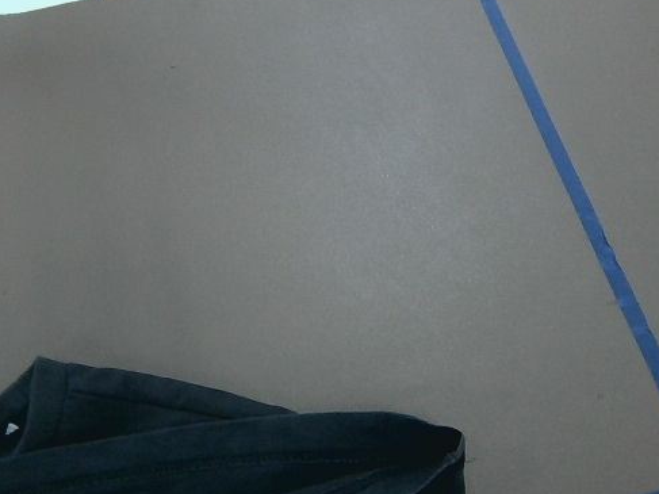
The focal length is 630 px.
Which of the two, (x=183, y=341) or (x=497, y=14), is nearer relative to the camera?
(x=183, y=341)

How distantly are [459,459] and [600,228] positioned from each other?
0.151 meters

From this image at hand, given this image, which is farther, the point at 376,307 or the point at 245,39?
the point at 245,39

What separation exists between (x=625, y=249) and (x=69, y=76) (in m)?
0.358

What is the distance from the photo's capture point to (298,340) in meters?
0.326

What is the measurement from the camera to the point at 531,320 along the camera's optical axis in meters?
0.322

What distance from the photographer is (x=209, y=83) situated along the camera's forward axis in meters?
0.406

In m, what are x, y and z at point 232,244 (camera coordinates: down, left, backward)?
(-0.001, 0.055, -0.353)

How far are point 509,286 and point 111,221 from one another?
226mm

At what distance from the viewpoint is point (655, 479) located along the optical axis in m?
0.283

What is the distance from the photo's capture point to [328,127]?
38.5 cm

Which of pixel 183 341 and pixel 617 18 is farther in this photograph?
pixel 617 18

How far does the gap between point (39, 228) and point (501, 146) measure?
27.3cm

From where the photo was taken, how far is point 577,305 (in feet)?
1.062

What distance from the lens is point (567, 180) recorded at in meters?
0.357

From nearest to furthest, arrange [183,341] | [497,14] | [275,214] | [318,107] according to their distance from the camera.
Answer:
[183,341] < [275,214] < [318,107] < [497,14]

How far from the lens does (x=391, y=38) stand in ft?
1.357

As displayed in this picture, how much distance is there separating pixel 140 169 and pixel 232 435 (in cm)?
17.1

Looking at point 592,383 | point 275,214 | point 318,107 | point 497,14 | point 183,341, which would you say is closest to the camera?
point 592,383

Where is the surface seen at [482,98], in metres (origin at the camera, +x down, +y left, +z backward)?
(-0.092, -0.095, -0.388)

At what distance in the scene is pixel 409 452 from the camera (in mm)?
295

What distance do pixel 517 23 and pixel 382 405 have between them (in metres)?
0.268

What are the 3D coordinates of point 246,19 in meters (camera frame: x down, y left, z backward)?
(-0.154, 0.056, -0.429)
